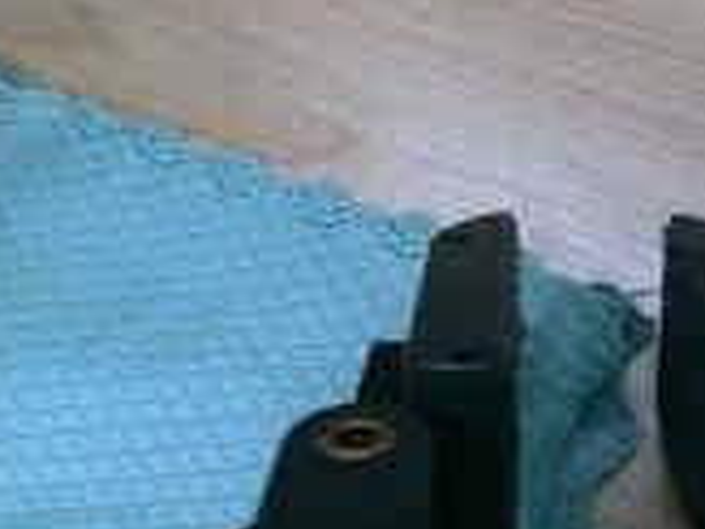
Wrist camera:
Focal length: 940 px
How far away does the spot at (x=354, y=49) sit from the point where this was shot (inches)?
5.5in
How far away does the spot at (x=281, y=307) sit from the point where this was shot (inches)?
4.3in
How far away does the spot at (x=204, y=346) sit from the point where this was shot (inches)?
4.3in
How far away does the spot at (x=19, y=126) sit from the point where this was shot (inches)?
5.3in
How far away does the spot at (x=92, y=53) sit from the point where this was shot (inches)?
6.0in
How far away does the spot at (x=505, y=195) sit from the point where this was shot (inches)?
4.8in
